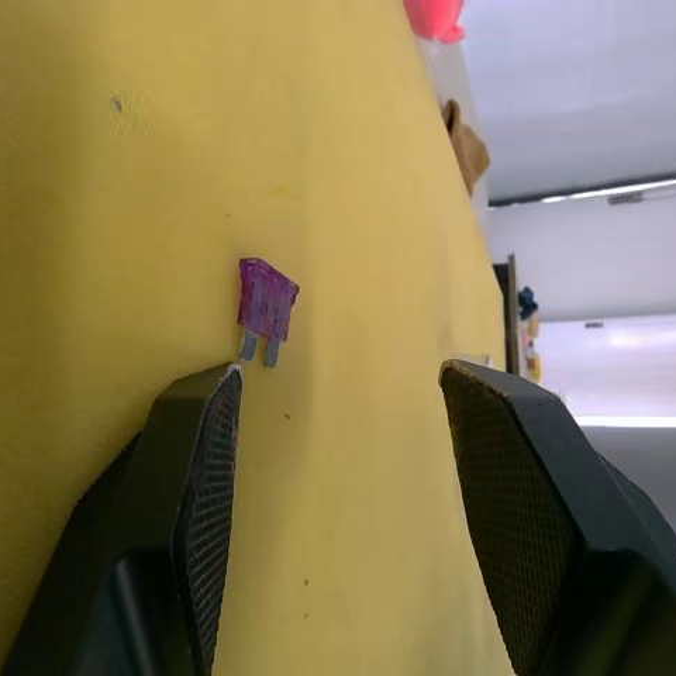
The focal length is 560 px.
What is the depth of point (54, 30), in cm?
7.8
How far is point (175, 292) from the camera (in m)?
0.097
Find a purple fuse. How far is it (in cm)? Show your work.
Position in the image: (269, 295)
Endpoints: (266, 365), (269, 265)
Apparent span = √((269 − 266)² + (365 − 265)²) = 100 px
Real span ≈ 2.1 cm
Distance = focal length × real span / apparent span = 560 × 2.1 / 100 = 11.8 cm
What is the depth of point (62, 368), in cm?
7.3
